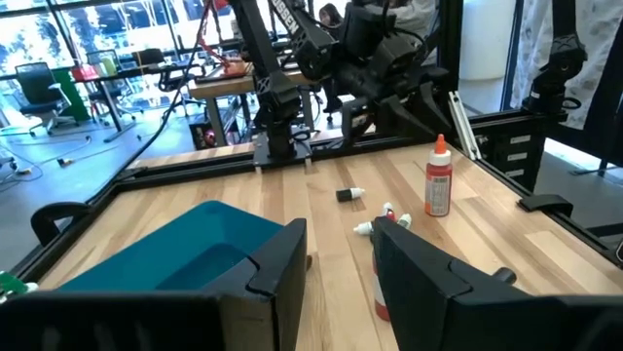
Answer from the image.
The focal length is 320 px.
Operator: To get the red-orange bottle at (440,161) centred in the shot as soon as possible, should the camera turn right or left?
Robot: right
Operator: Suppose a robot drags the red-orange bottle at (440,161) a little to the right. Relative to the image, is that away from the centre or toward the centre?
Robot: away from the centre
